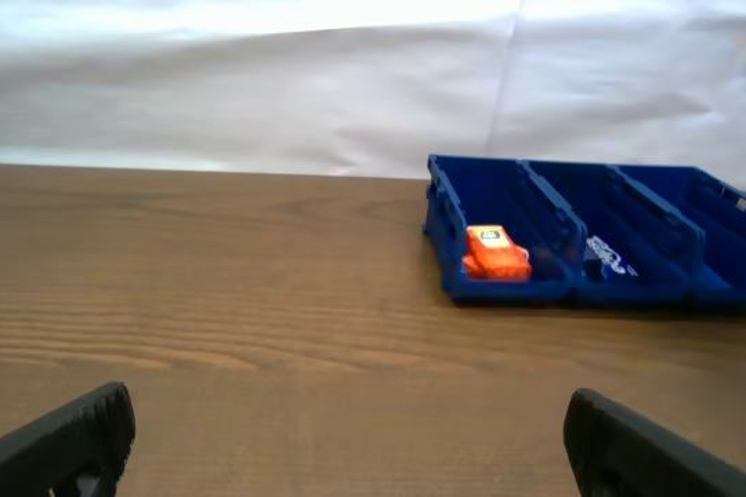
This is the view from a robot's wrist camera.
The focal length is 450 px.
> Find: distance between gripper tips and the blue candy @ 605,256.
0.402 m
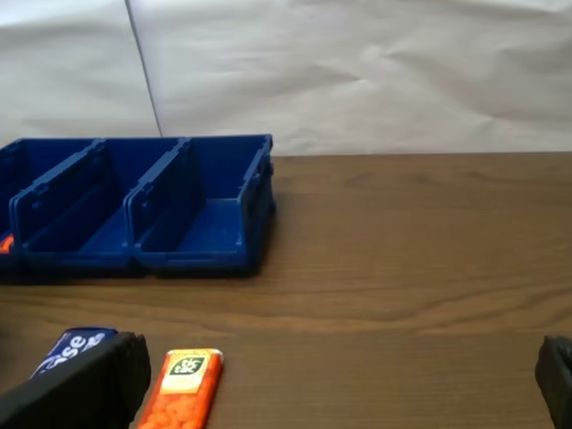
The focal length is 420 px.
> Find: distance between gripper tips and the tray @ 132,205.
0.311 m
